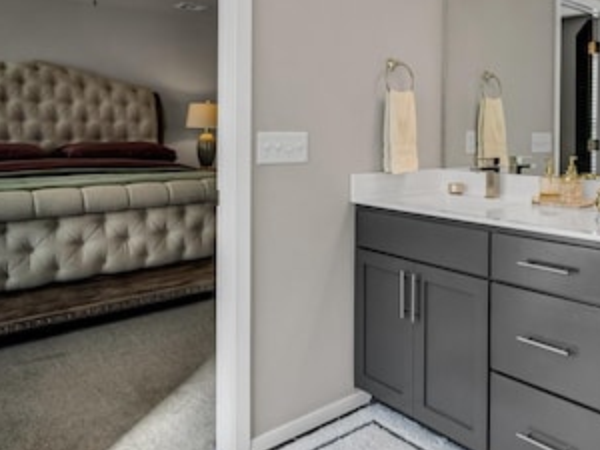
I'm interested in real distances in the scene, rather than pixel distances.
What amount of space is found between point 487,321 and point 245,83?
117cm

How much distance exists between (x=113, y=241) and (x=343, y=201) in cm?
217

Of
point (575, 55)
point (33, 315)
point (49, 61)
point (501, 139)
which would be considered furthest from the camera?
point (49, 61)

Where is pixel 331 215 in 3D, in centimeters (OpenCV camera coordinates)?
(14, -5, 230)

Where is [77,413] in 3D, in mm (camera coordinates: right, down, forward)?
(-849, 738, 2671)

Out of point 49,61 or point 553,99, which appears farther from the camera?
point 49,61

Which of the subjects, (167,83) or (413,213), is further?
(167,83)

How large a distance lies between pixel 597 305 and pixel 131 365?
2376 mm

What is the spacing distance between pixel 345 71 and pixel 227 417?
1.36 metres

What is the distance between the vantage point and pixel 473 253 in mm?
1816

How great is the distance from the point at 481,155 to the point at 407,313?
0.81 m

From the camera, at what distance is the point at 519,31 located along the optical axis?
2.17 metres

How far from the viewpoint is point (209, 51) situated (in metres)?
6.30

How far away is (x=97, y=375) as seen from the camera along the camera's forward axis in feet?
9.96

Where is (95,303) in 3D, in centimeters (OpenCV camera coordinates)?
(-112, 42, 370)

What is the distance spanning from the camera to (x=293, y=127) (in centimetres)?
214

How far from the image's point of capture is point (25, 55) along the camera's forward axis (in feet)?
18.3

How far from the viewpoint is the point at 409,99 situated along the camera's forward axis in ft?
7.64

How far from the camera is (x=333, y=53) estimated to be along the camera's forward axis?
86.1 inches

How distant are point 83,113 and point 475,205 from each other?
4570mm

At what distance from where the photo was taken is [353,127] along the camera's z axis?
229 cm

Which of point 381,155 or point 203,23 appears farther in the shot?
point 203,23

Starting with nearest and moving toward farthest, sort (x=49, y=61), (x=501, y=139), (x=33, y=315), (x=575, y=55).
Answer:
(x=575, y=55) < (x=501, y=139) < (x=33, y=315) < (x=49, y=61)
